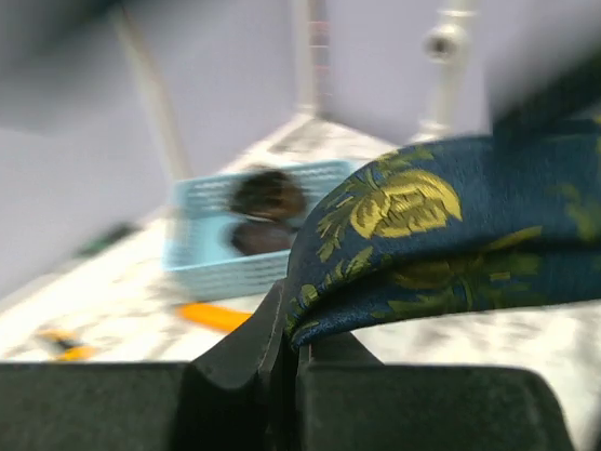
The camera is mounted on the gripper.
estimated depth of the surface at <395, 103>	35.2 inches
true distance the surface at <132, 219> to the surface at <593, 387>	29.5 inches
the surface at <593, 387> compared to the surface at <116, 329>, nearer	the surface at <593, 387>
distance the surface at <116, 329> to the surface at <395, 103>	26.7 inches
